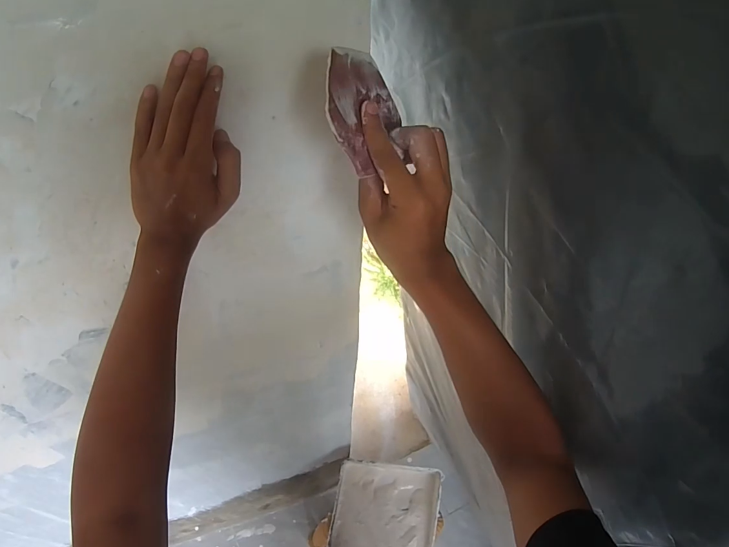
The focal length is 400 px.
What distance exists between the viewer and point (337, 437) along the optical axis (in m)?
0.911

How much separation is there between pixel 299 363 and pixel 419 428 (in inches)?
45.63

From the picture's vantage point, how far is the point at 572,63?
2.599 ft

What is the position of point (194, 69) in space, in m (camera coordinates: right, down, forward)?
(-0.122, -0.160, 0.253)

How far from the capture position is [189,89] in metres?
0.254

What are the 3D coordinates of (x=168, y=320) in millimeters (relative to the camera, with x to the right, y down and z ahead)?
(-160, 36, 295)

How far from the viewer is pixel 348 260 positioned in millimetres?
501

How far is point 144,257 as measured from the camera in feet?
0.977

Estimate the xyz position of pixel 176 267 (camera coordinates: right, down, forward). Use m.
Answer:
(-0.156, -0.008, 0.307)

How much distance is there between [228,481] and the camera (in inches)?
33.88

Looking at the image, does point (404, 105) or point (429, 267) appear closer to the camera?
point (429, 267)

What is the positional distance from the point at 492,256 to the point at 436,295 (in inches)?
4.07

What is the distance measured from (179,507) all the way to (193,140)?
3.361ft

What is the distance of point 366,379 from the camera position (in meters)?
1.731

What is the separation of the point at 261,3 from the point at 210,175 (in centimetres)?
14.8

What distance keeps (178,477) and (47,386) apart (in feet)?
1.573

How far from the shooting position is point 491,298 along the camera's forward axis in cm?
42.9

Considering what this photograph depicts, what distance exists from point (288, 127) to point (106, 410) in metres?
0.280

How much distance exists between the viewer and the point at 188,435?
2.050 ft

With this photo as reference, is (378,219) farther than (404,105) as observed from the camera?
No
